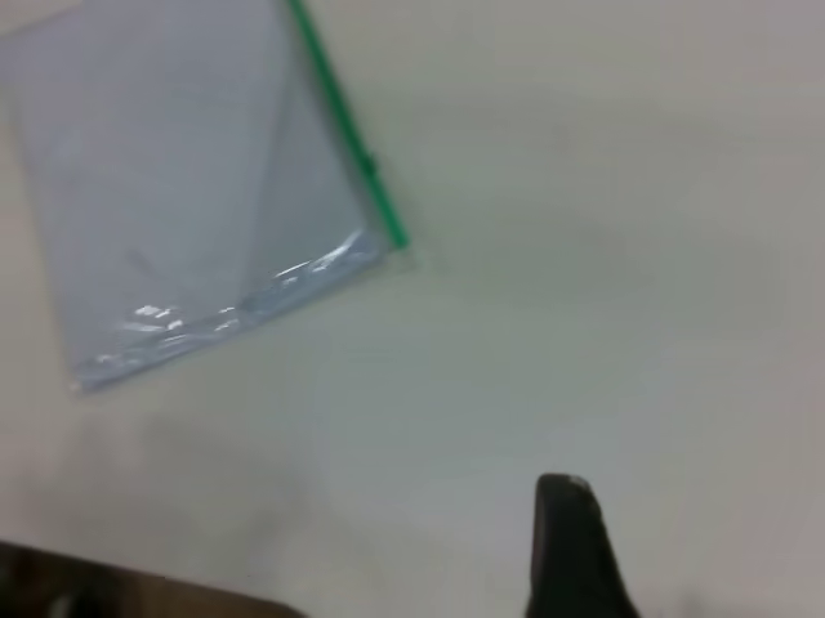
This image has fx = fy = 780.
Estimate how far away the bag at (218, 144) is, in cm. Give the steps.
Actual size: about 22.8 cm
Edges: (35, 216), (344, 96)
Size in the image = sqrt((344 - 35)^2 + (216 - 96)^2) = 331 px
Distance from the camera = focal length * actual size / size in the image = 780 * 22.8 / 331 = 53.7 cm
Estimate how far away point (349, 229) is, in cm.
50.6
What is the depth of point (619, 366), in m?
0.450
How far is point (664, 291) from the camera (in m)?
0.462
